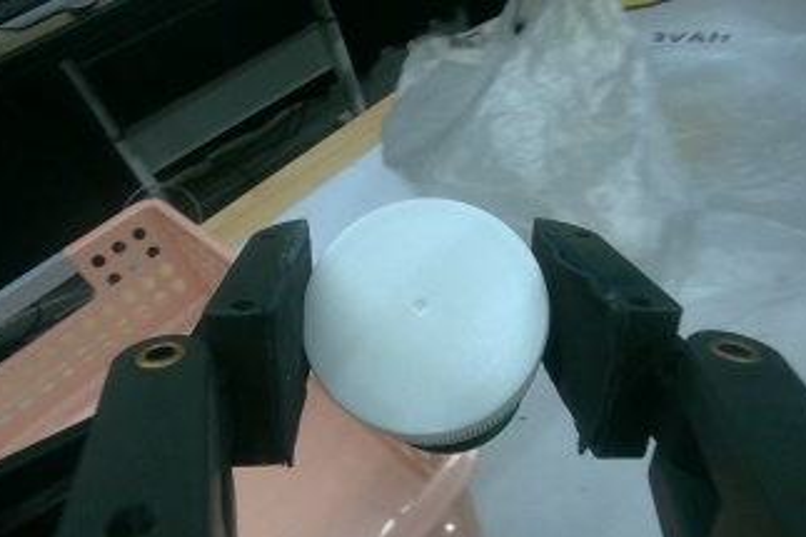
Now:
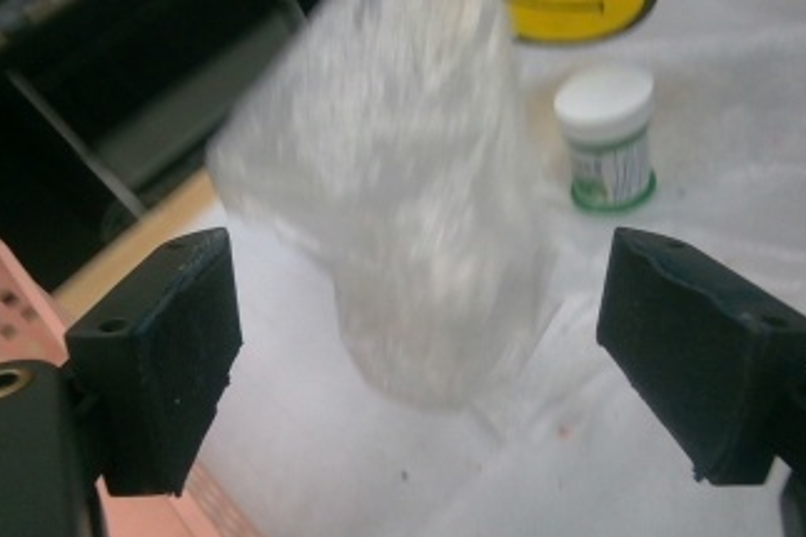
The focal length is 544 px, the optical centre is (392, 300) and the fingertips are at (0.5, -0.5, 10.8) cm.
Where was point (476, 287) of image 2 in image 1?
[644, 238]
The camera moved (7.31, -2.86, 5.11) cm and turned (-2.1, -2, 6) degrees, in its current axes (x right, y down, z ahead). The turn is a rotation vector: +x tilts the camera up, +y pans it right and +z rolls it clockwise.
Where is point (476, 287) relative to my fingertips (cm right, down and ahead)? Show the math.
In image 1: (644, 238)
Lens distortion: small
With the camera's turn undone = (644, 238) rotated by (2.1, 2, -6) degrees = (660, 189)
Shift in x = 660 - 476 = 184 px
Pixels from centre = 660 - 392 = 268 px
Depth = (focal length * move right - pixels from centre * move ahead) / shift = (544 * 7.31 - 268 * 5.11) / 184 = (3976.64 - 1369.48) / 184 = 2607.16 / 184 = 14.2 cm
Right of the camera = (x - centre x) * depth / focal length = (476 - 392) * 14.2 / 544 = 2.2 cm
Down from the camera = (y - centre y) * depth / focal length = (287 - 300) * 14.2 / 544 = -0.3 cm
Offset = (right, down, depth) - fingertips = (2.2, -0.3, 14.2) - (0.5, -0.5, 10.8) = (1.7, 0.2, 3.4) cm
Would closing now pinch that exact spot? no
